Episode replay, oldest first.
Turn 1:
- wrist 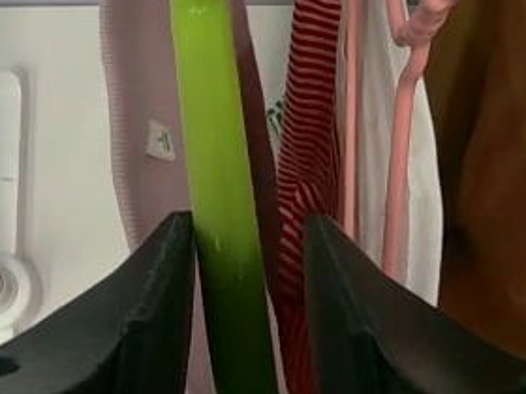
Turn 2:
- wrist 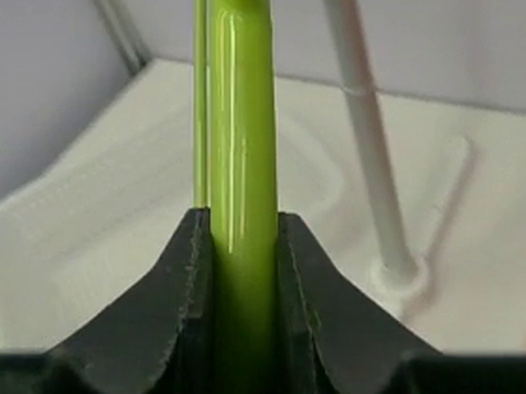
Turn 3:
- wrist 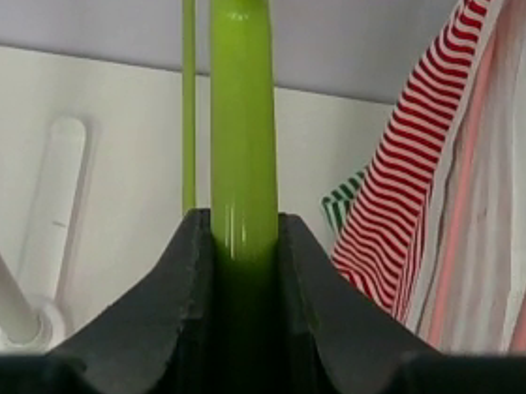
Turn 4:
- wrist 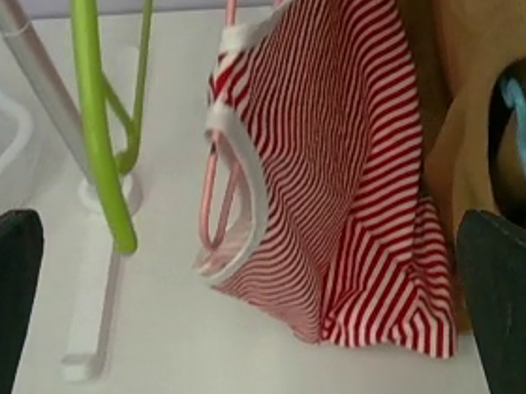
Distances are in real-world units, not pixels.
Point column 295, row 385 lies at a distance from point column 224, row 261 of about 20.0cm.
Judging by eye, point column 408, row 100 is 58.6cm from the camera.
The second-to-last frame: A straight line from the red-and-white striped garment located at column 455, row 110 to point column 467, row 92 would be 1.6cm long.
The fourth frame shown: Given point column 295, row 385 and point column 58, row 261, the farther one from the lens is point column 58, row 261.
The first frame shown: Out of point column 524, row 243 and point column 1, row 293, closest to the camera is point column 524, row 243.
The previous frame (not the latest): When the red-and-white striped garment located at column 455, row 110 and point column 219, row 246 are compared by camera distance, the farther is the red-and-white striped garment located at column 455, row 110.
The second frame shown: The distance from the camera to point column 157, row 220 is 85.0cm.
